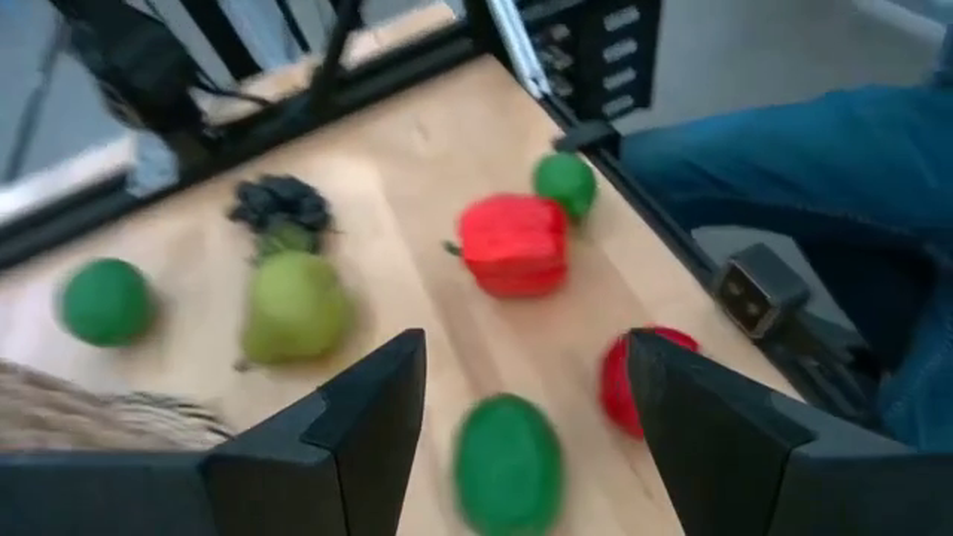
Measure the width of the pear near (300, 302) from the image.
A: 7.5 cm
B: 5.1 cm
A: 7.5 cm
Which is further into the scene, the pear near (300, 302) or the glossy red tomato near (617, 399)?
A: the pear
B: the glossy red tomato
A: the pear
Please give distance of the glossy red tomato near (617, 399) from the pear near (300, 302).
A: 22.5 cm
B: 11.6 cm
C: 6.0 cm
A: 22.5 cm
